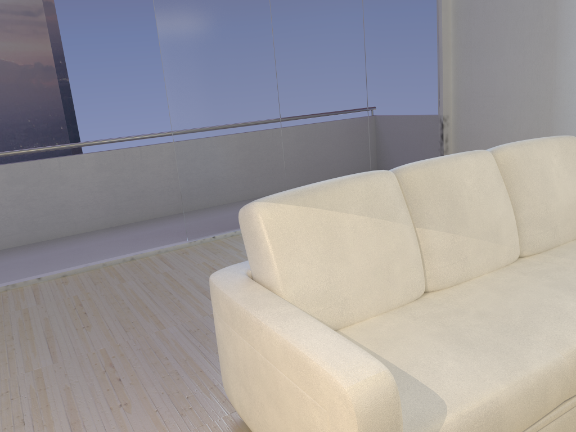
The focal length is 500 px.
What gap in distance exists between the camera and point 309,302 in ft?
5.35

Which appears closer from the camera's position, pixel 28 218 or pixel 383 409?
pixel 383 409

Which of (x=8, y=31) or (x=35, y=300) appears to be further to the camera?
(x=8, y=31)

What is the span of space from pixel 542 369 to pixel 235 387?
3.11 feet

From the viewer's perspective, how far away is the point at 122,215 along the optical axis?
4943mm

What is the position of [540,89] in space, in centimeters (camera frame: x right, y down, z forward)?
(230, -115, 455)

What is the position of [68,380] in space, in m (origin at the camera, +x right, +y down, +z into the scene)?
(-0.99, 0.75, 2.26)

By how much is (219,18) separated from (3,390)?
3.04 meters

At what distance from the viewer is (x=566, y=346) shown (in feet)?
4.93

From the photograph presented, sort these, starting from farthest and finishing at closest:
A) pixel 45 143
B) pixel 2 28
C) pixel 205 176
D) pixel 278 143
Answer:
pixel 45 143 → pixel 2 28 → pixel 278 143 → pixel 205 176

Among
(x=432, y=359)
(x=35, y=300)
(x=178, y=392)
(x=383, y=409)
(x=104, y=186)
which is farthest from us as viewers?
(x=104, y=186)

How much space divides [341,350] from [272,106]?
135 inches

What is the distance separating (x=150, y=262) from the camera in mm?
3827

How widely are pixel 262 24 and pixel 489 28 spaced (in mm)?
2289

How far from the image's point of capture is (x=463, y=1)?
5.06 meters

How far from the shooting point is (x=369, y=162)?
5.03 meters

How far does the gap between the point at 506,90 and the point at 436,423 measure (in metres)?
4.38

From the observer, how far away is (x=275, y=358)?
134 cm

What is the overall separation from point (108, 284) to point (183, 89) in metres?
1.60

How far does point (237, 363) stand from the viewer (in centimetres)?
162

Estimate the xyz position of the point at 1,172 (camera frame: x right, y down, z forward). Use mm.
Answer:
(-2497, -380, 4346)

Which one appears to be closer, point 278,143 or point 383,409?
point 383,409

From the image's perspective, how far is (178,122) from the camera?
396cm
